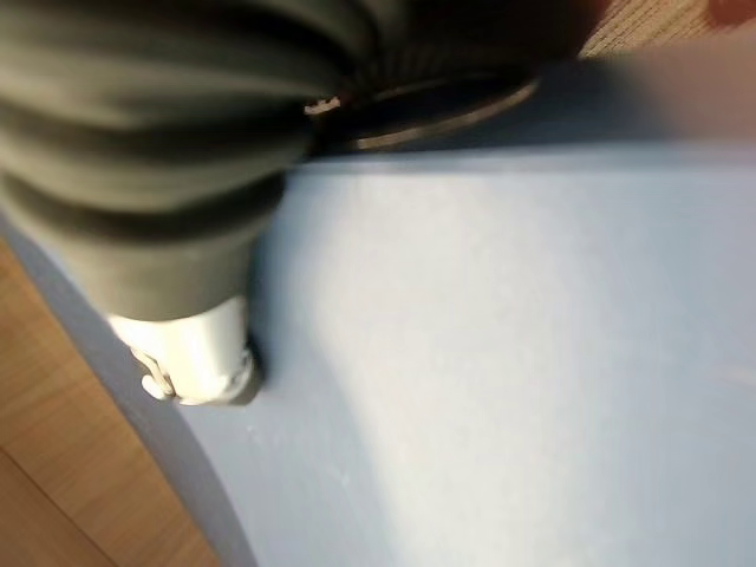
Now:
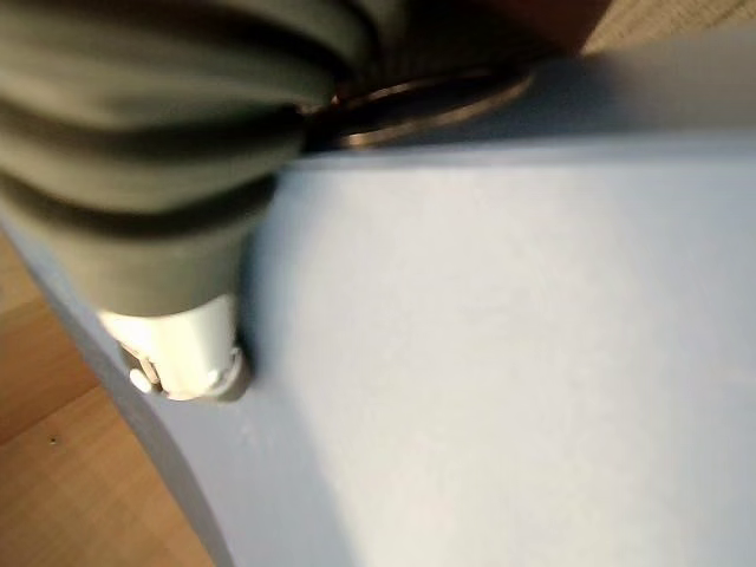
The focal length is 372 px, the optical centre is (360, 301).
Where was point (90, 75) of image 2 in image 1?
moved
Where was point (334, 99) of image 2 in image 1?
moved
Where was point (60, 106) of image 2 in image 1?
moved
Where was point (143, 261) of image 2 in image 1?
moved
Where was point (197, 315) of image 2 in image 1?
moved
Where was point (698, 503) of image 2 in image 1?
out of view
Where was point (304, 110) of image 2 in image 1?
moved
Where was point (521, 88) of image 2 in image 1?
on the gripper
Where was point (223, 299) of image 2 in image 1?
moved
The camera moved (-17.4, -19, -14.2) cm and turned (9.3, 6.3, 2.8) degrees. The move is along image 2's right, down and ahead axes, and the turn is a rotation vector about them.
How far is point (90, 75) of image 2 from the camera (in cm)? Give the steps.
Match in image 1: it moved, so can't triangulate
Depth by eye ≈ 5.1 cm
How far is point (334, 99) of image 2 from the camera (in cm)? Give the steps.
Match in image 1: it moved, so can't triangulate
Depth by eye ≈ 7.8 cm
